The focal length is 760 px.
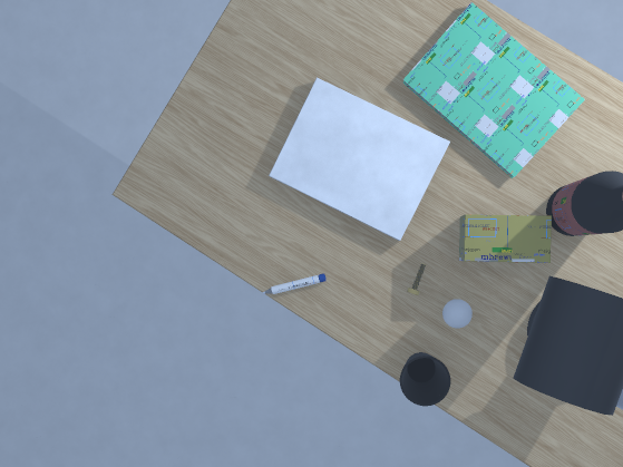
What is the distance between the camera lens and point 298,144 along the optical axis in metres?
1.141

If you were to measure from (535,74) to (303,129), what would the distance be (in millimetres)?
344

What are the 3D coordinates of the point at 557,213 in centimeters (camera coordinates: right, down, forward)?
(33.9, -2.8, 105.3)

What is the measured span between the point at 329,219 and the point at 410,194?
0.420 feet

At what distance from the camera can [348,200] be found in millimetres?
1132

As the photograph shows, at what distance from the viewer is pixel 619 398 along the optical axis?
2.265 feet

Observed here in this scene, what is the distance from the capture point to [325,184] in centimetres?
113.6

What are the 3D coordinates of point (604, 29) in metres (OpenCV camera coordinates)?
(0.746, -0.518, 1.970)

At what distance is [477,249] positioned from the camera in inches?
41.78

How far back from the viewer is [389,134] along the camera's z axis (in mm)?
1129

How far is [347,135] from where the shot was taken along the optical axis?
113.5 cm

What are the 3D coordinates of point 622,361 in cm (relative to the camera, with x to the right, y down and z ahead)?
(27.7, 11.4, 67.5)

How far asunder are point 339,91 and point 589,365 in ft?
1.986

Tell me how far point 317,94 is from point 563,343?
595 mm

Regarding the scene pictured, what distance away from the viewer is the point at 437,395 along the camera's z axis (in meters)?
1.043

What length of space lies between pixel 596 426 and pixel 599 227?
0.349m

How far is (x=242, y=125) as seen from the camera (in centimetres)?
117.2
